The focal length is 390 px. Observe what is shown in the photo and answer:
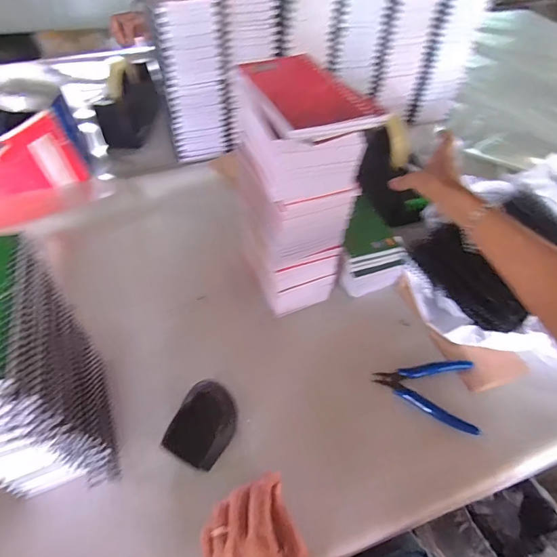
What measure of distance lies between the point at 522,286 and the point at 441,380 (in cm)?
15.2

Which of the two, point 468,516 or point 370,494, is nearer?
point 370,494

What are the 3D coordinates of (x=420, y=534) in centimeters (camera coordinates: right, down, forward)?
(30.3, 54.6, 84.3)

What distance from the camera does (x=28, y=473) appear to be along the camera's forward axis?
0.38 metres

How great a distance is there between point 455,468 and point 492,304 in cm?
19.3

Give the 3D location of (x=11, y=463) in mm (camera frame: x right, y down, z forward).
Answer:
(-247, 171, 365)

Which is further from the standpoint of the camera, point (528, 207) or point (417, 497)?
point (528, 207)

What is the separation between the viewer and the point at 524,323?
1.493ft

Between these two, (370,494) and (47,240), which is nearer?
(370,494)

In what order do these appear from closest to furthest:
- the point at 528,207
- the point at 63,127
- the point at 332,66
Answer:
1. the point at 528,207
2. the point at 63,127
3. the point at 332,66

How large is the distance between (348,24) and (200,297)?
0.52 metres

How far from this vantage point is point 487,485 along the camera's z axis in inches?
15.20

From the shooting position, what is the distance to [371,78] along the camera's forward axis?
0.74 metres

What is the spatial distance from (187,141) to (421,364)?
1.727 feet

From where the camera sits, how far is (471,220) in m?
0.44

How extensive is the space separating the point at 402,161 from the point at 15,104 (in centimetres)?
62.8

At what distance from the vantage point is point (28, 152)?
0.59 m

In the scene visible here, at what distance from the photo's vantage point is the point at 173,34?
0.56 meters

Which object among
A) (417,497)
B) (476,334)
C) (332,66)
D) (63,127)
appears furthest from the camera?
(332,66)

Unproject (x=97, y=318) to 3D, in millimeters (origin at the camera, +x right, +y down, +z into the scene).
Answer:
(-220, 48, 479)

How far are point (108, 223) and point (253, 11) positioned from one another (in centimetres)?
39.2

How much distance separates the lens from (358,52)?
0.70 metres

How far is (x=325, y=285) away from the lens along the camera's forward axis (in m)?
0.53
